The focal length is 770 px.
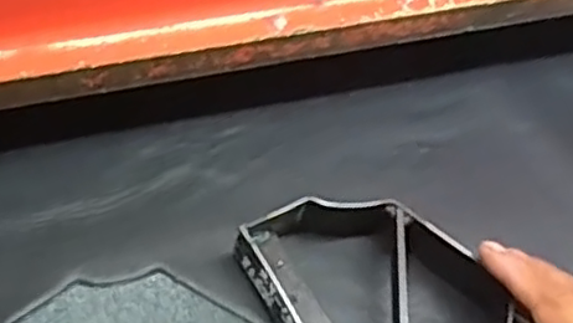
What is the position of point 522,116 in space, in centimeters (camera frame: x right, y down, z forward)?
(14.8, -2.8, 51.3)

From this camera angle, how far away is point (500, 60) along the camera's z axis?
1.765ft

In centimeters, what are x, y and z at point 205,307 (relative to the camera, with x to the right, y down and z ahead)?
(-4.4, 7.9, 41.4)

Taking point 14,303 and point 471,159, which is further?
point 471,159

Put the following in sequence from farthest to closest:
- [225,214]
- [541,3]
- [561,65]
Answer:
1. [561,65]
2. [541,3]
3. [225,214]

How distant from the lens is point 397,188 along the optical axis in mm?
467

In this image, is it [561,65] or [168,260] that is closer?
[168,260]

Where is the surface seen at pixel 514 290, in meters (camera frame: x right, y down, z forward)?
(0.110, 0.063, 0.392)

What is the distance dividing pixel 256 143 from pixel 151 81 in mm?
81

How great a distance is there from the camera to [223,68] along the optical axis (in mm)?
440

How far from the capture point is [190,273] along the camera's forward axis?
0.421 meters

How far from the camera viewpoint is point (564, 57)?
544mm

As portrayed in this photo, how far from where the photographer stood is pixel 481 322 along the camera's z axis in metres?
0.426

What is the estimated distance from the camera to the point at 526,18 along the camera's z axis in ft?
1.602

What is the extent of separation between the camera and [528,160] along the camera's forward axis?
495 mm

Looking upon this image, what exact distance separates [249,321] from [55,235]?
119 millimetres

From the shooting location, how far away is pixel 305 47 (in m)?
0.449

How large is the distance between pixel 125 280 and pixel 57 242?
45 mm

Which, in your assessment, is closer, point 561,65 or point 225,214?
point 225,214

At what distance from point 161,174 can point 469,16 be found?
204 mm

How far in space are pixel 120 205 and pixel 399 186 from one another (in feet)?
0.541

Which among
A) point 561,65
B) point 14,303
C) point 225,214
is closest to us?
point 14,303

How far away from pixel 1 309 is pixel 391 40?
27.1 cm
